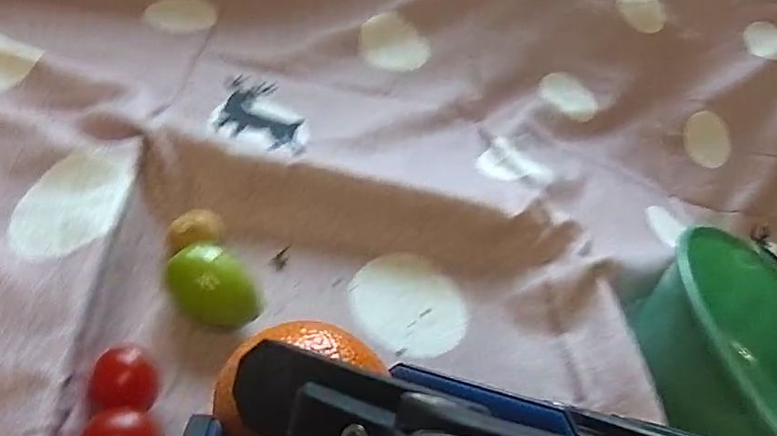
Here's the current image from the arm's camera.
Operator: open gripper how much for the green fruit at (212,285)? Answer in mm.
Robot: approx. 33 mm
Operator: Estimate how far from the lens the green fruit at (212,285) is. Answer in mm.
Robot: approx. 242 mm
Operator: Find the distance between the green bowl at (728,315) and the camera. Answer in mm.
Robot: approx. 327 mm
